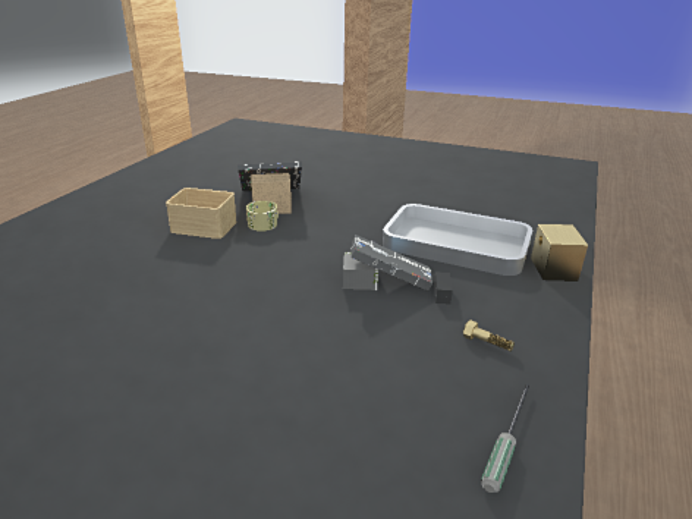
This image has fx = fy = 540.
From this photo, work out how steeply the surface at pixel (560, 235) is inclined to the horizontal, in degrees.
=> Approximately 0 degrees.
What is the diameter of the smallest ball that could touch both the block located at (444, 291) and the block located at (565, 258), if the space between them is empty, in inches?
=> Approximately 5.2 in.
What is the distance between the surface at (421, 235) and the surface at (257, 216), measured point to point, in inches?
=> Approximately 10.4 in.
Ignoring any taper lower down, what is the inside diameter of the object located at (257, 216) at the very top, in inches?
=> Approximately 1.9 in.
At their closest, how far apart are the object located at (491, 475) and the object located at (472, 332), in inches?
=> Approximately 2.1 in.
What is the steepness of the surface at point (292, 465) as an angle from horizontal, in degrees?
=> Approximately 0 degrees.
